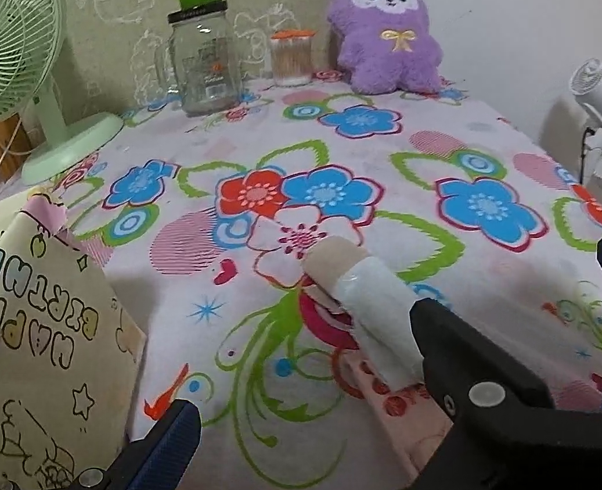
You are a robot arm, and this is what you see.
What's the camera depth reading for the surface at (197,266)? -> Maybe 20.7 centimeters.
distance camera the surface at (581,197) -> I'd say 23.2 centimeters.
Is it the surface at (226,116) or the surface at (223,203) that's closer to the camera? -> The surface at (223,203) is closest.
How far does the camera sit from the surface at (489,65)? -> It's about 52.7 centimeters away.
